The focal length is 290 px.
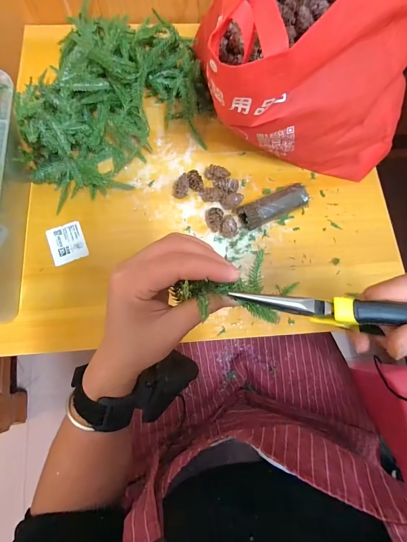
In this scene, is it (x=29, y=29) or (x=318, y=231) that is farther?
(x=29, y=29)

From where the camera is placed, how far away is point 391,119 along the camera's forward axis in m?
0.424

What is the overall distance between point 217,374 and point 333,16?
1.461ft

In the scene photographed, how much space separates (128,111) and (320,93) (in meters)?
0.275

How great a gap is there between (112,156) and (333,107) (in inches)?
12.92

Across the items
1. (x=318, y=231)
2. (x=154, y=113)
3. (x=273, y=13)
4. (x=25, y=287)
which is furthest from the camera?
(x=154, y=113)

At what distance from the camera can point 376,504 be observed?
20.4cm

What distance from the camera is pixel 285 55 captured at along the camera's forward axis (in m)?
0.271

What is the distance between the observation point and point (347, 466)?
24.1 cm

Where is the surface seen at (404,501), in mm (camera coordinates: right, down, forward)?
(144, 165, 204)

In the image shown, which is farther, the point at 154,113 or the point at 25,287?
the point at 154,113

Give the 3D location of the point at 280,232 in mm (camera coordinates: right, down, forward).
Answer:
(118, -59, 437)

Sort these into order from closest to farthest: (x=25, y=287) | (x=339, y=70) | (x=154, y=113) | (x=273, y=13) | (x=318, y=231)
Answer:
(x=273, y=13) → (x=339, y=70) → (x=25, y=287) → (x=318, y=231) → (x=154, y=113)

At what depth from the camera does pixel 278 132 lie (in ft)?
1.257

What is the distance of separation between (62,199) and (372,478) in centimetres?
48.0

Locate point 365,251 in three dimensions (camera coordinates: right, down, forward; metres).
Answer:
(0.246, -0.030, 0.435)

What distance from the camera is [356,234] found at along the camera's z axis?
0.441 m

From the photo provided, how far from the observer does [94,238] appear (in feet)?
1.385

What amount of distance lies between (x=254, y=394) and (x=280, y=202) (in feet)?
0.954

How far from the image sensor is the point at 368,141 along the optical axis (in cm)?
42.2

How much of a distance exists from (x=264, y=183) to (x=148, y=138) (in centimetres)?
20.3

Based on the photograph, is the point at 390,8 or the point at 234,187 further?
the point at 234,187

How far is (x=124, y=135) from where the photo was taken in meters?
0.441
